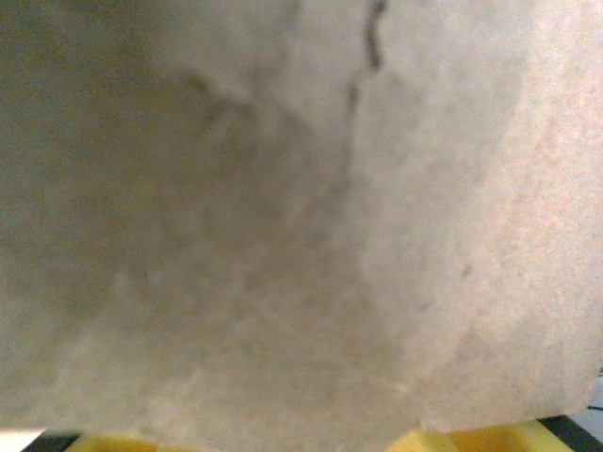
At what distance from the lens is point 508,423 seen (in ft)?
0.19

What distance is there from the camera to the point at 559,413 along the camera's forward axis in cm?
6.1

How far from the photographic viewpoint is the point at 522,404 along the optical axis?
57 mm
